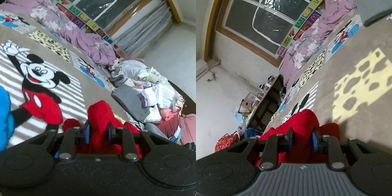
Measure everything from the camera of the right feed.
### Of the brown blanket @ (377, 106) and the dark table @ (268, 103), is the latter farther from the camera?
yes

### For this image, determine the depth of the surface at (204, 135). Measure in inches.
55.8

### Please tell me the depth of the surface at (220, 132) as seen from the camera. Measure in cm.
157.8

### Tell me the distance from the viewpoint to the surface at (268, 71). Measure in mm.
2075

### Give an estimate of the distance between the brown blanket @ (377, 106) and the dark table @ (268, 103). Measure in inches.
90.5

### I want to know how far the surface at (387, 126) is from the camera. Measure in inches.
3.8

